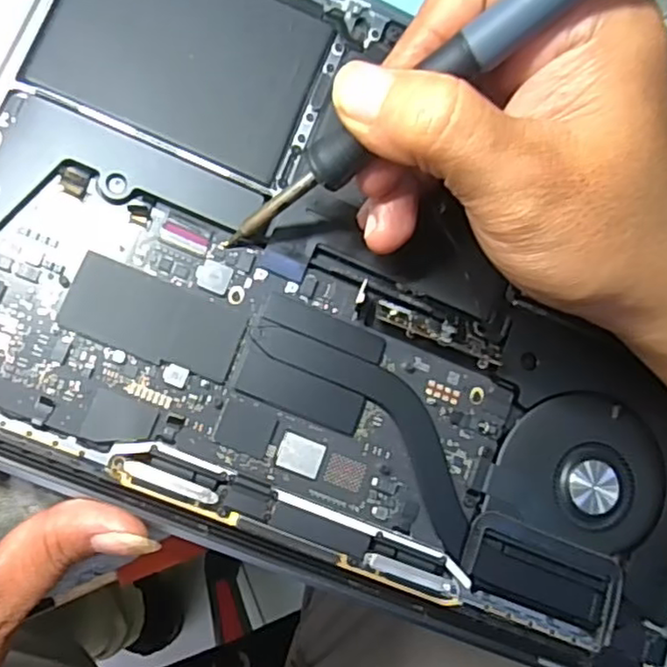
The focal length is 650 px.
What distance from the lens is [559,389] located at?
0.249 metres

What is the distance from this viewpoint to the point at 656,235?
185 mm

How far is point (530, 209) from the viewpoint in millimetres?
175

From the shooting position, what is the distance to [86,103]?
22.1 centimetres

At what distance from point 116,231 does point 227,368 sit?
0.060 meters

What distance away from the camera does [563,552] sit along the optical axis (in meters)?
0.241

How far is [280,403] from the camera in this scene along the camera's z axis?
0.735 ft

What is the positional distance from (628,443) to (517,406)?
45mm

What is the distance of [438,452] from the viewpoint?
0.236 m

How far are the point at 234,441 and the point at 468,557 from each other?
91 millimetres

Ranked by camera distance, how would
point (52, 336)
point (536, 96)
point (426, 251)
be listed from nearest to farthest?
1. point (536, 96)
2. point (52, 336)
3. point (426, 251)

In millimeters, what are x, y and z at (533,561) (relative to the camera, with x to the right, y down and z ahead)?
(71, 82, 238)

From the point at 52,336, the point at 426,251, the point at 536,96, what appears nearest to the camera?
the point at 536,96

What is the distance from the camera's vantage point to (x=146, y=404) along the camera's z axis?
0.699 feet

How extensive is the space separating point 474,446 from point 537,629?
6.8cm

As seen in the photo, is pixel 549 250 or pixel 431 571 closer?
pixel 549 250

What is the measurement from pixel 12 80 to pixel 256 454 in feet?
0.500

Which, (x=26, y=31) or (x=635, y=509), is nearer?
(x=26, y=31)

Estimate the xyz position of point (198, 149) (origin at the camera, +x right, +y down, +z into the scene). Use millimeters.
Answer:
(-48, -65, 229)

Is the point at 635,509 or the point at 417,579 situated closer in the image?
the point at 417,579

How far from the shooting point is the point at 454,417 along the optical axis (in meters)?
0.239

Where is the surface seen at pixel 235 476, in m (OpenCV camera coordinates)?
(-0.034, 0.049, 0.217)

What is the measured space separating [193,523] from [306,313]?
3.23 inches
